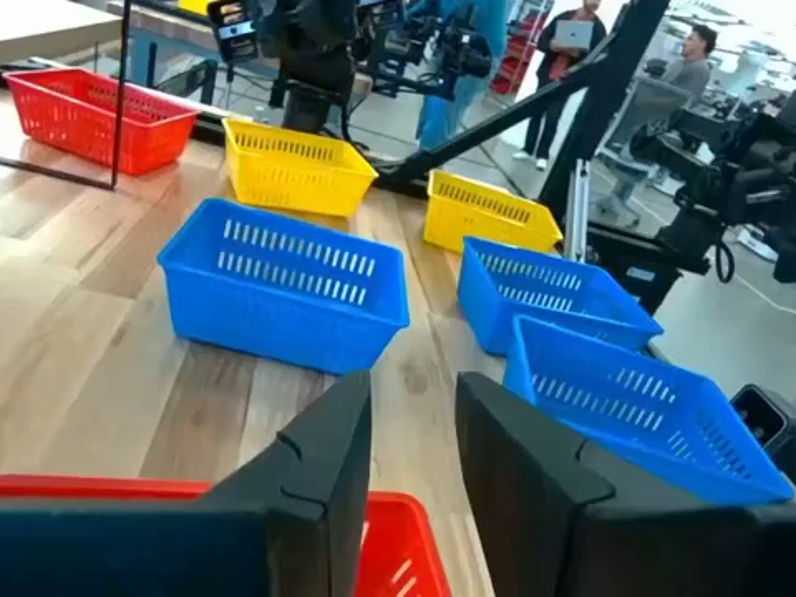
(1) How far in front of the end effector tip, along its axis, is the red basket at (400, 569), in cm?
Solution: approximately 6.5 cm
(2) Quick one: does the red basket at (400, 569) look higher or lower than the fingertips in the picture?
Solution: lower
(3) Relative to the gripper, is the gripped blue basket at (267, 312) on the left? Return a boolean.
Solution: true
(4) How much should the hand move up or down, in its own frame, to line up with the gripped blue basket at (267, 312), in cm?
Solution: 6.2 cm down
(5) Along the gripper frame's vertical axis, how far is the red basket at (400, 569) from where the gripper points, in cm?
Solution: 11.4 cm down
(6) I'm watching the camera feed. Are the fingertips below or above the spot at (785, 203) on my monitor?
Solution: below
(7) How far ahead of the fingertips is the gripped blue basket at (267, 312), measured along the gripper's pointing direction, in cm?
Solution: approximately 21.1 cm
